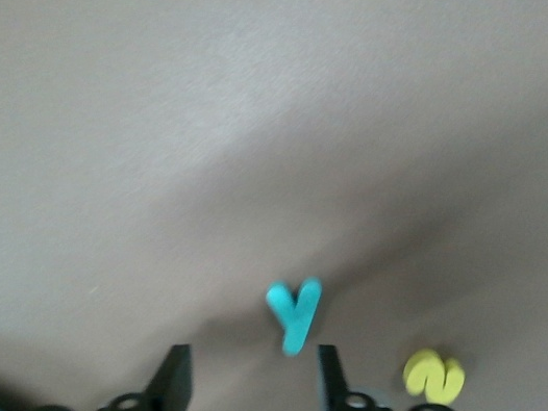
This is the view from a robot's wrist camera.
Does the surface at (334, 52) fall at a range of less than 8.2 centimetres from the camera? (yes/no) no
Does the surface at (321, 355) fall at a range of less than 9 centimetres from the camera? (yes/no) no
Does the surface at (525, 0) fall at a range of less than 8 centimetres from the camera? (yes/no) no
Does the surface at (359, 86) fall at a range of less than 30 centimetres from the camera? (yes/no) yes
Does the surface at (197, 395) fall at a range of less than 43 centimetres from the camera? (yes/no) yes
